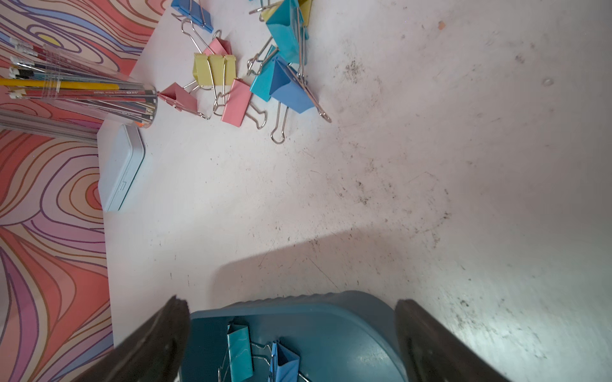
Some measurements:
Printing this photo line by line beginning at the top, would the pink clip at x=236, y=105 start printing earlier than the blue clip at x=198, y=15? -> no
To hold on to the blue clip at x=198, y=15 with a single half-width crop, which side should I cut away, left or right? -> right
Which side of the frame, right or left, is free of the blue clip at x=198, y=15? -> right
